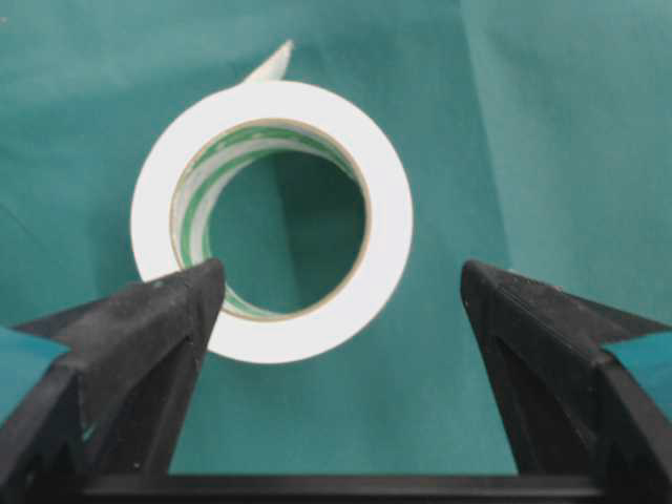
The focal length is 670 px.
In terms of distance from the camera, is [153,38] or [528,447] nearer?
[528,447]

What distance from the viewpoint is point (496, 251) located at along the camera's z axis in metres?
0.28

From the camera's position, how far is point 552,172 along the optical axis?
0.29 metres

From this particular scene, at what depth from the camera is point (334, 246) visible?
0.29 meters

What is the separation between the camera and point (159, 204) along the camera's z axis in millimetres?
247

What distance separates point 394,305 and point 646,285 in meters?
0.11

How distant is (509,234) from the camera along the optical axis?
0.936 ft

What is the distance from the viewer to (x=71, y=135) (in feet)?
1.02

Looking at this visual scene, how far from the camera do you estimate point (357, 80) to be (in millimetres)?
309

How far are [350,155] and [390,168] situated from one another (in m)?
0.01

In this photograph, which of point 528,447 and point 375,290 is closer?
point 528,447

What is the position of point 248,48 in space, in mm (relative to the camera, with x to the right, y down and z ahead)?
(-36, -95, 318)

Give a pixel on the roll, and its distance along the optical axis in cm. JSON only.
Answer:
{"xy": [383, 210], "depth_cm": 24.1}

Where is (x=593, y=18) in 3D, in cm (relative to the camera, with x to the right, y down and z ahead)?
(12.0, -10.2, 29.5)

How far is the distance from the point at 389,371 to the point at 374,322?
0.02 meters

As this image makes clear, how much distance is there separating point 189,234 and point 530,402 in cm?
17.4

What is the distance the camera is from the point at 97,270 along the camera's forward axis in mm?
302
